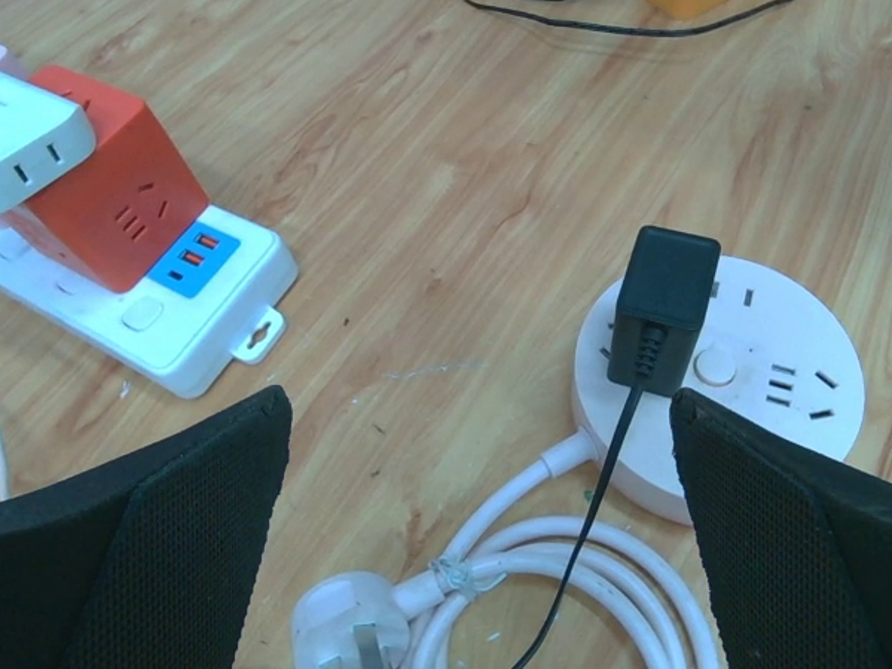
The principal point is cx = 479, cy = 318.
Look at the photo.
Give the coordinates of the round white socket relative to where the fingertips meet when the gripper is closed, in millimeters, camera axes x right, y down, z forward.
Answer:
[106, -1, 78]
Identify the black plug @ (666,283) and give its position relative to the camera as x, y, z in millimeters, using the axes x right, y down, z forward.
Answer:
[56, -11, 193]
